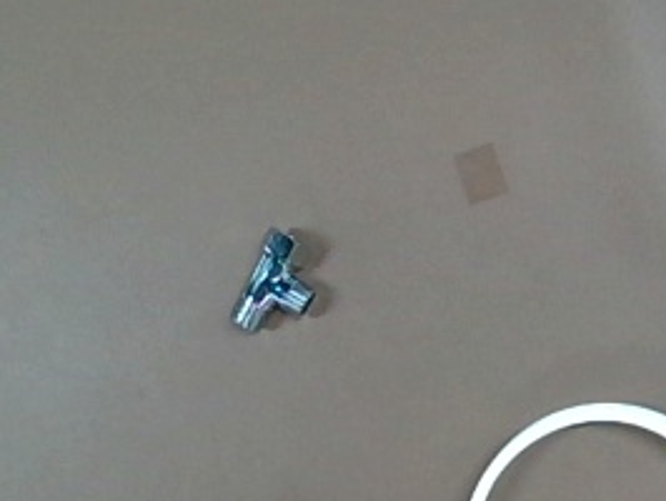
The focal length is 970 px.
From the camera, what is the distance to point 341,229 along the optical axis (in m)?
0.57

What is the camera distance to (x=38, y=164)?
0.61 meters

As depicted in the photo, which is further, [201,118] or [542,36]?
[201,118]

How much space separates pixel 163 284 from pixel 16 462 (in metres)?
0.14

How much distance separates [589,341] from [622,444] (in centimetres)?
6.2

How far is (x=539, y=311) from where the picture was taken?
1.789 feet

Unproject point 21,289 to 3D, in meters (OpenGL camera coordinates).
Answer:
(-0.179, -0.025, -0.612)

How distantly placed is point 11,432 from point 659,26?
1.459ft

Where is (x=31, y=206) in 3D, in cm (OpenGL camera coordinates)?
(-17.2, 2.3, -61.4)

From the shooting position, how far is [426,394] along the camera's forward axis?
55.5cm

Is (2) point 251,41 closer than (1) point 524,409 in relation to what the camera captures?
No

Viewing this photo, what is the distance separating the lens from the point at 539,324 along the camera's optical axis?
1.786 feet

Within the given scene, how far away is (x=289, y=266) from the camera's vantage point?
1.867 ft

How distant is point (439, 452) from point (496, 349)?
0.07 meters

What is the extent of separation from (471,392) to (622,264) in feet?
0.37

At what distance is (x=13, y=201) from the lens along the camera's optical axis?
24.26 inches

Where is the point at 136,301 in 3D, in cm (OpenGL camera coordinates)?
(-11.2, -3.2, -59.6)

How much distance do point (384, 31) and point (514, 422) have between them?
23.4cm

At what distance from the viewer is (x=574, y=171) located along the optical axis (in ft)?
1.79

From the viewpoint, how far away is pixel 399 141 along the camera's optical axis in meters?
0.57
